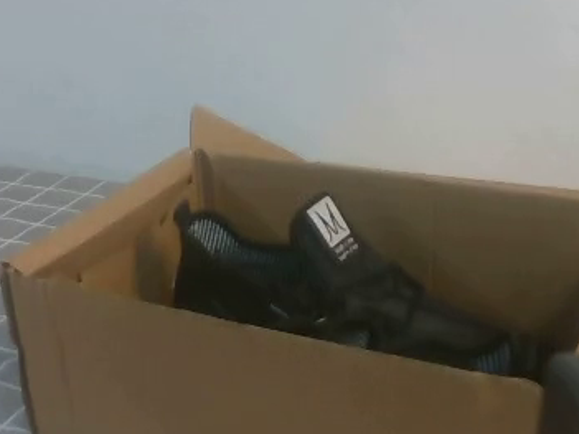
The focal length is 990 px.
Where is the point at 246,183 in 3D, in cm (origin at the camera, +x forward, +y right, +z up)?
(70.6, -3.1, 2.4)

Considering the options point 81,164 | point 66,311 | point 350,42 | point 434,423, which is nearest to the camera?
point 434,423

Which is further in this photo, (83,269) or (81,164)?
(81,164)

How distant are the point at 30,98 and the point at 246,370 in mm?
635

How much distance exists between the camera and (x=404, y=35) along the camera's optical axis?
81.9 centimetres

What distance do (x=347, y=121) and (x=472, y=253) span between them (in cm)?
27.0

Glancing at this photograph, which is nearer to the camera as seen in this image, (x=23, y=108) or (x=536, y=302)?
(x=536, y=302)

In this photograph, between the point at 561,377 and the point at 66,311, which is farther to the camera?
the point at 66,311

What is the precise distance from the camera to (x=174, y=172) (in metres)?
0.694

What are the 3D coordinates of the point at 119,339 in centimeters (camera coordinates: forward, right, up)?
(53.0, -9.2, -6.6)

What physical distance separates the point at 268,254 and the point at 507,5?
28.3 centimetres

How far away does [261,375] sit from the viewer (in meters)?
0.494

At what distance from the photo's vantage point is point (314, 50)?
33.99 inches

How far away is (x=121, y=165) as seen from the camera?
1022 millimetres

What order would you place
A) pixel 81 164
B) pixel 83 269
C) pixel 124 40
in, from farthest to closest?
1. pixel 81 164
2. pixel 124 40
3. pixel 83 269

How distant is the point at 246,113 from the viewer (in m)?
0.924

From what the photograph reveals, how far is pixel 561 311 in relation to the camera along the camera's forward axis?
24.69 inches

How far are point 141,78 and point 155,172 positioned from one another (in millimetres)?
303

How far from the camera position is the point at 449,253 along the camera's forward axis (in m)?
0.648

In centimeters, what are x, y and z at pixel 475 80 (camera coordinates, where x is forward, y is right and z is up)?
(80.8, 14.8, 10.9)

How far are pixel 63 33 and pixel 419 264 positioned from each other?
0.498 metres

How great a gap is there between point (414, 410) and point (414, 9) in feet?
1.418

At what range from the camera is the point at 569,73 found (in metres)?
0.772
